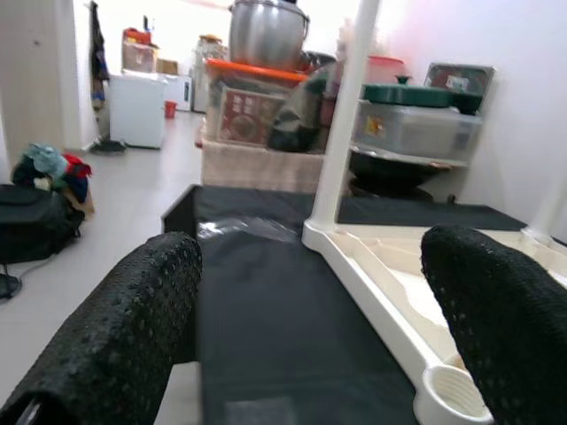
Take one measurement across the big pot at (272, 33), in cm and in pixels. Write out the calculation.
Actual size ≈ 24.3 cm
Edges: (230, 31), (306, 36)
Size in the image = √((306 - 230)² + (36 - 31)²) = 76 px
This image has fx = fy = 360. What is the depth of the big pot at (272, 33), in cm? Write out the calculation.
Depth = focal length · actual size / size in the image = 360 · 24.3 / 76 = 115.1 cm
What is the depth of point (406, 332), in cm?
33.2
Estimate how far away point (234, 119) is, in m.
1.123
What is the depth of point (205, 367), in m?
0.296
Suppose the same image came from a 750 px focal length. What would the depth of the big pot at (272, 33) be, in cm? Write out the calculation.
Depth = focal length · actual size / size in the image = 750 · 24.3 / 76 = 239.8 cm
